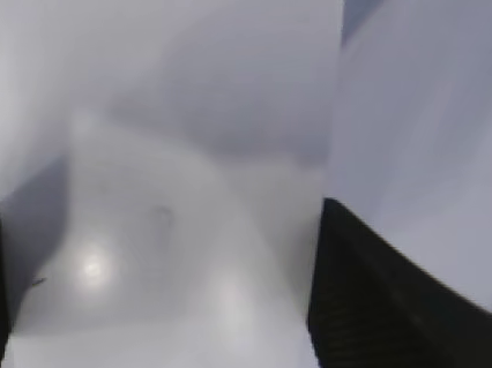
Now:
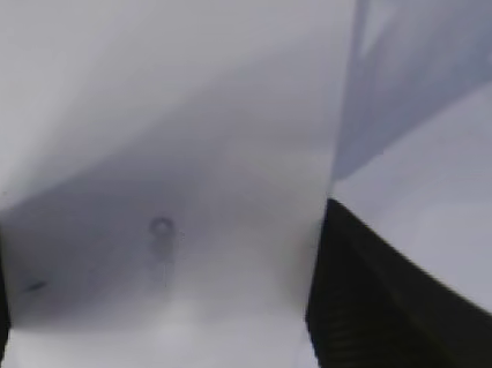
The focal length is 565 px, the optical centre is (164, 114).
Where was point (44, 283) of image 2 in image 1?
moved
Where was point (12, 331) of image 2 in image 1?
moved
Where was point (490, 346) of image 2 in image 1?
on the gripper
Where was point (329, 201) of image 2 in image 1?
on the gripper
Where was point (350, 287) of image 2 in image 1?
on the gripper
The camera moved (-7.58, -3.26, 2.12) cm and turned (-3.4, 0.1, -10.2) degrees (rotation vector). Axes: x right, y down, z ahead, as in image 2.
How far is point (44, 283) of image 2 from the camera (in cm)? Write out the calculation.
Same point in image 1: it moved, so can't triangulate
Estimated depth ~ 11.0 cm
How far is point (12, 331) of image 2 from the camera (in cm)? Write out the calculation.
Same point in image 1: it moved, so can't triangulate
Estimated depth ~ 11.5 cm
